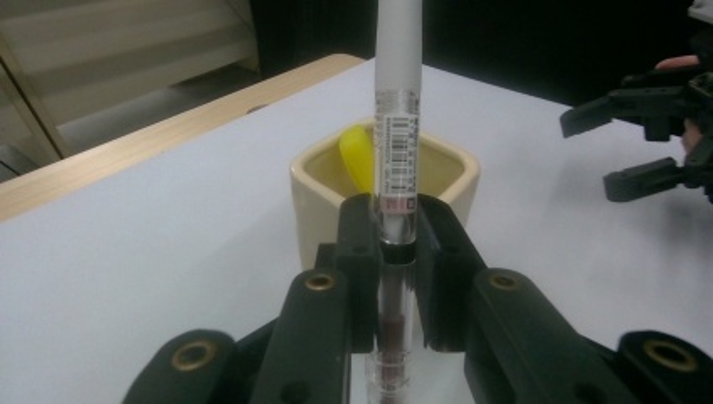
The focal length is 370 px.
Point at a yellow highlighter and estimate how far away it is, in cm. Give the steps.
Position in the image: (355, 138)
Endpoints: (356, 125), (356, 187)
Size in pixels = 187 - 125 = 62 px
Actual size ≈ 3.4 cm
Depth = focal length * actual size / size in pixels = 370 * 3.4 / 62 = 20.3 cm
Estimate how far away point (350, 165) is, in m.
0.198
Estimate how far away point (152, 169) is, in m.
0.359
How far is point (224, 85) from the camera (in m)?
1.990
